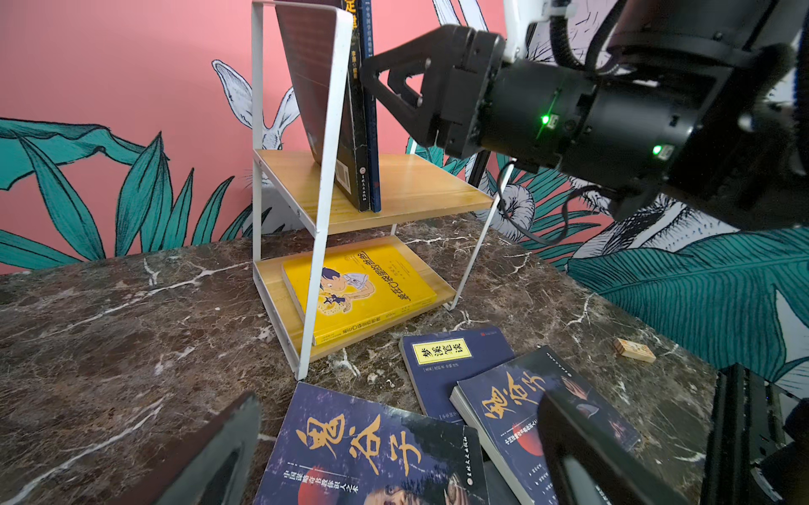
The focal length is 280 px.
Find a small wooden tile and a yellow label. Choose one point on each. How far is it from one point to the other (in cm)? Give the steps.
Small wooden tile: at (634, 349), depth ≈ 53.2 cm
Yellow label: at (441, 354), depth ≈ 42.6 cm
Difference across the image ≈ 38.2 cm
Depth difference = 53.2 − 42.6 = 10.6 cm
Straight-line distance = √(difference across the image² + depth difference²) = √(38.2² + 10.6²) = 39.6 cm
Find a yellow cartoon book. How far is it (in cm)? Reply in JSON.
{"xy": [358, 293], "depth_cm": 43.2}
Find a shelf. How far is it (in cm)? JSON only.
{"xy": [416, 187], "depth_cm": 39.6}
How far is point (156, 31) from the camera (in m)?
0.38
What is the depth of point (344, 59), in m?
0.20
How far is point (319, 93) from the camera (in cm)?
26.2
